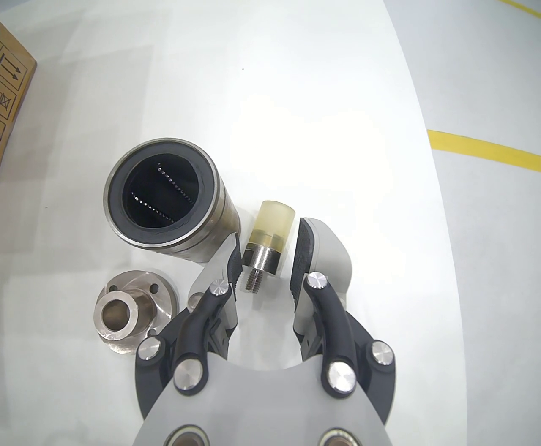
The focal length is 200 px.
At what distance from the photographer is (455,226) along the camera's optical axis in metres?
0.740

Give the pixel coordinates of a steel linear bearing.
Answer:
(170, 198)

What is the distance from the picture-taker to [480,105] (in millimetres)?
841

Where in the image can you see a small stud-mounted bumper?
(271, 230)

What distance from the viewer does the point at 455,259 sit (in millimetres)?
716

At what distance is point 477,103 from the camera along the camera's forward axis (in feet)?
2.758

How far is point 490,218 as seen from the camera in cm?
75.1

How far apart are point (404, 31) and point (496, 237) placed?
99.2 centimetres

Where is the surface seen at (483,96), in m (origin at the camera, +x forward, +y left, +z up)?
(0.851, -0.959, 0.580)

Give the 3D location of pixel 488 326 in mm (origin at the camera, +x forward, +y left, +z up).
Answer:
(645, -723, -341)

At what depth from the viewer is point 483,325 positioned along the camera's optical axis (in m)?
0.647

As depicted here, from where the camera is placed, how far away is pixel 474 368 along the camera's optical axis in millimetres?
611

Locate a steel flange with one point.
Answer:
(127, 313)

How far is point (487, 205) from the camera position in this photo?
76.0 centimetres
